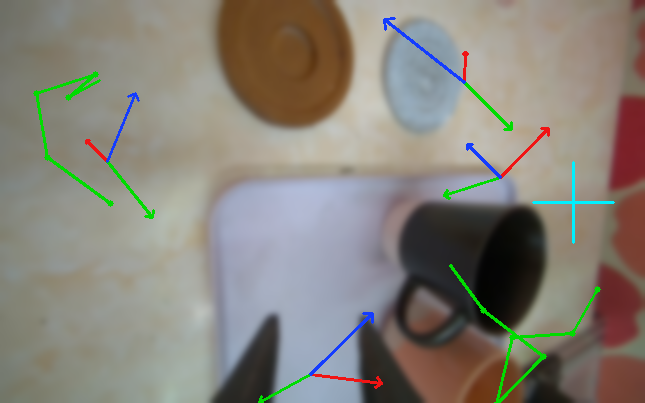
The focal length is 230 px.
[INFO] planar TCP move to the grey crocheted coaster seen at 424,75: right 11.4 centimeters / up 8.9 centimeters
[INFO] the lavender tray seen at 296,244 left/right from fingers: left 1.7 centimeters
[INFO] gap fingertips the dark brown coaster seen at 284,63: 17.7 centimeters
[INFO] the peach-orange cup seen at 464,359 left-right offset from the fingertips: right 11.5 centimeters
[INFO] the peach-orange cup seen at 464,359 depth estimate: 17.6 centimeters
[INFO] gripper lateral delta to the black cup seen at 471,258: right 9.9 centimeters
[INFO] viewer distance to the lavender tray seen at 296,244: 20.3 centimeters
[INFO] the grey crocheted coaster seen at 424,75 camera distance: 23.5 centimeters
